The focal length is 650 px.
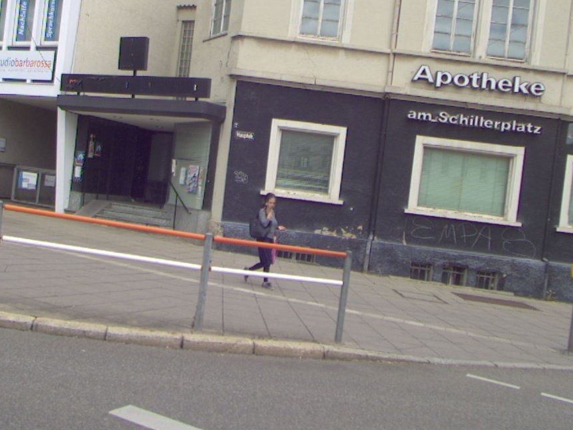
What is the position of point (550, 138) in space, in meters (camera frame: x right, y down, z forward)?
(6.26, -1.77, 16.09)

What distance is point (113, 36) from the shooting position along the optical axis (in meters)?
19.3

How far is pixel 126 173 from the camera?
20325 millimetres

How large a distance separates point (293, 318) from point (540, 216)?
9.93 m

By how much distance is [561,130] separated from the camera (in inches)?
637

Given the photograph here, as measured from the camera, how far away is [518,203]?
1610cm

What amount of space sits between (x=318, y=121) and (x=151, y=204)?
267 inches

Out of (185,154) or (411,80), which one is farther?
(185,154)

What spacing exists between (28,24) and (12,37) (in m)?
0.63

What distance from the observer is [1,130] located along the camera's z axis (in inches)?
799

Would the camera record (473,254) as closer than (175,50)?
Yes

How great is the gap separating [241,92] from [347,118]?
2.65m

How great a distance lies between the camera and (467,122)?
15.9 metres

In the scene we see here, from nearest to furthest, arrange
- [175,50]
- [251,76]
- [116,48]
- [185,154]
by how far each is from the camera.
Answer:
[251,76] < [185,154] < [116,48] < [175,50]

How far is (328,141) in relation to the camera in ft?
53.1

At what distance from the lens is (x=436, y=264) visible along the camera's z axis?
16.0 m

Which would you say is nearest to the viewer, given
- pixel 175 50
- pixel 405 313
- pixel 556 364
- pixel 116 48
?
pixel 556 364

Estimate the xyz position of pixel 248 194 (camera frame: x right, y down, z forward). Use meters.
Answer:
(-0.93, -0.48, 15.83)

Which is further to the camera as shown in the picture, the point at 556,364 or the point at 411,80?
the point at 411,80

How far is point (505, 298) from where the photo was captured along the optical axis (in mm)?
15333

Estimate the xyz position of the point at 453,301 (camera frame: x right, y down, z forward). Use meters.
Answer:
(3.33, 1.66, 13.47)

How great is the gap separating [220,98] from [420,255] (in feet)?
20.1

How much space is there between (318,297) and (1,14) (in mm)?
14620
